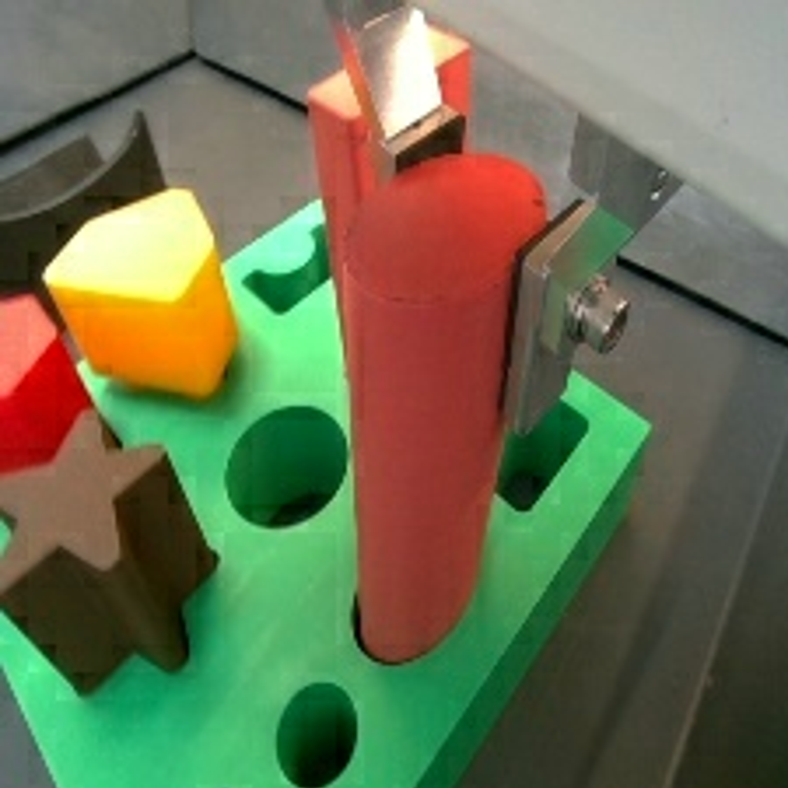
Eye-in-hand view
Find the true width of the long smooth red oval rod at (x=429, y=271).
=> About 3.6 cm
